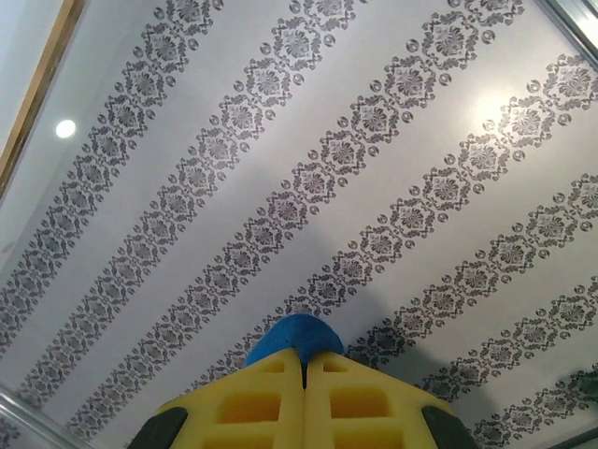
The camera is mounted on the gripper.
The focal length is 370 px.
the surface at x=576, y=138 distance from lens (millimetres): 437
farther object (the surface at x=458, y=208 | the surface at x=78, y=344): surface at x=78, y=344
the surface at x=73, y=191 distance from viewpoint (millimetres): 606
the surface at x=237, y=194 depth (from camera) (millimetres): 554
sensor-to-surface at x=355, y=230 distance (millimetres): 541
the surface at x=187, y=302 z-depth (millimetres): 655
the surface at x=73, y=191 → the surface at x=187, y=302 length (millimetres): 266
